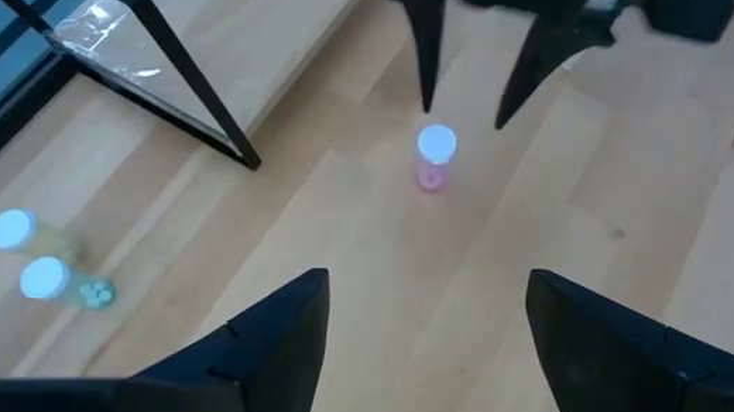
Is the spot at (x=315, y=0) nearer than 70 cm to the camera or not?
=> yes
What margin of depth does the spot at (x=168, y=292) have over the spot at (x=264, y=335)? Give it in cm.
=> 27.0 cm
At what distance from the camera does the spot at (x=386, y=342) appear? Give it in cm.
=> 32.0 cm
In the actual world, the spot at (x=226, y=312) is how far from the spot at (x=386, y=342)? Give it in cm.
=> 11.8 cm
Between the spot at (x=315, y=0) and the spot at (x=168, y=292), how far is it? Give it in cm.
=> 26.0 cm
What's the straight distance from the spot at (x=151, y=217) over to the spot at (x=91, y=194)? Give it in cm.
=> 5.8 cm
